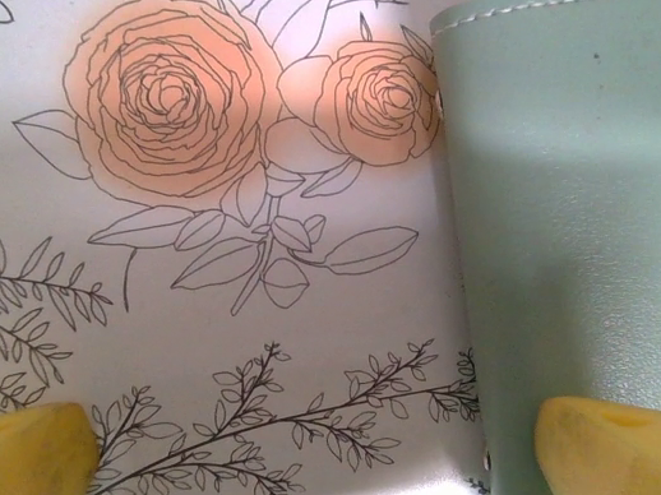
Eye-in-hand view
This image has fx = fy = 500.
[request] Depth of point <466, 63> from the viewer? In mm, please.
[reply] 88 millimetres
[request] How far is the floral tabletop at <162, 313> away from point <384, 364>? In mm, please.
[reply] 46 millimetres
[request] Given point <56, 466> and point <384, 364>, return the one farther from the camera.
[reply] point <384, 364>
[request] Looking at this photo, what's the depth of the floral tabletop at <162, 313>? In mm, please.
[reply] 95 millimetres
